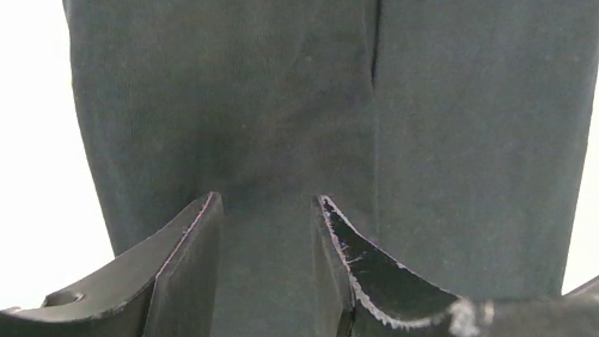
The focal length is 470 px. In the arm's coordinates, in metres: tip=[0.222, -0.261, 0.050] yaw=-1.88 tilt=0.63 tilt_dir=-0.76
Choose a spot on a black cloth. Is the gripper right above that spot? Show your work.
Black cloth: at (359, 19)
Where the gripper would land: (239, 161)
Gap right in the picture ≈ 0.049 m
Gap up in the picture ≈ 0.053 m
Picture right, in the arm's axes = (cos(yaw), sin(yaw)) = (cos(-1.88), sin(-1.88)) = (-0.304, -0.953)
Picture up, in the arm's axes = (-sin(yaw), cos(yaw)) = (0.953, -0.304)
Move = gap right · picture right + gap up · picture up = 0.049 · (-0.304, -0.953) + 0.053 · (0.953, -0.304) = (0.036, -0.063) m
Target = tip + move = (0.222, -0.261) + (0.036, -0.063) = (0.258, -0.324) m
Length of the move = √(0.036² + (-0.063)²) = 0.073 m
Lined up (within 0.02 m)? 0.073 ≥ 0.02, so no
